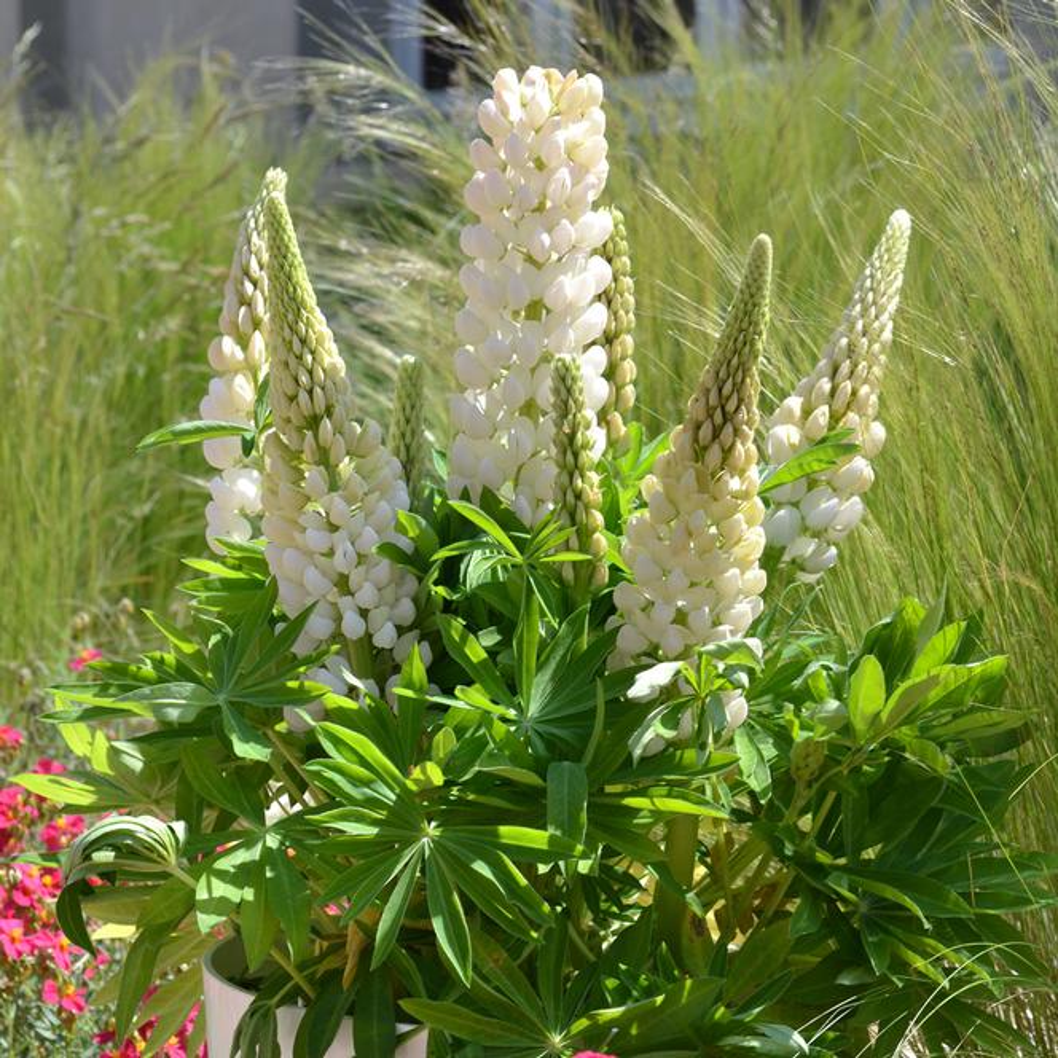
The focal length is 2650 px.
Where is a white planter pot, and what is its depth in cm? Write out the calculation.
Location: (287, 1017)
Endpoints: (203, 991), (424, 1057)
Apparent size = √((424 - 203)² + (1057 - 991)²) = 231 px
Actual size ≈ 10.7 cm
Distance = focal length · actual size / apparent size = 2650 · 10.7 / 231 = 122.7 cm
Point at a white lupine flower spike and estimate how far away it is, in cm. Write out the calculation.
Location: (330, 485)
Endpoints: (273, 193), (368, 685)
Apparent size = √((368 - 273)² + (685 - 193)²) = 501 px
Actual size ≈ 22.3 cm
Distance = focal length · actual size / apparent size = 2650 · 22.3 / 501 = 118.0 cm
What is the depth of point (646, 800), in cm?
114.4
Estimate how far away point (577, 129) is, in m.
1.210
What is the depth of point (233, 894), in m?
1.133
